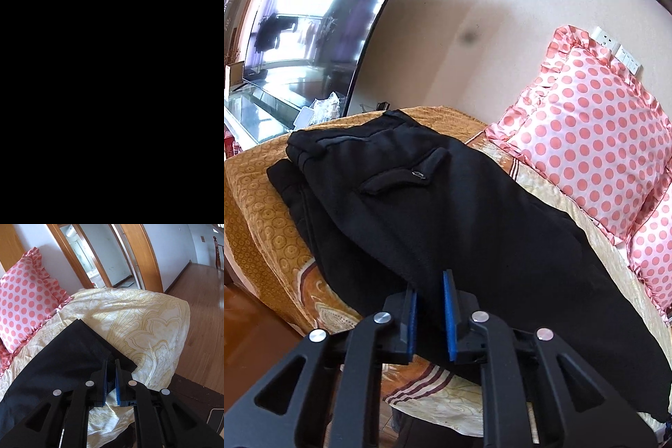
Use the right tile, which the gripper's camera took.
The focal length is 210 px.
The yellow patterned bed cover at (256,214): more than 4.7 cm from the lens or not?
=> Yes
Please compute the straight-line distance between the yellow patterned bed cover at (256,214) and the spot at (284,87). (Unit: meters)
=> 0.958
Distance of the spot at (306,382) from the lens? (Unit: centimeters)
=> 3.7
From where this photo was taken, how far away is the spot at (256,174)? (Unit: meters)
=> 0.123
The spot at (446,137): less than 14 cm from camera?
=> No
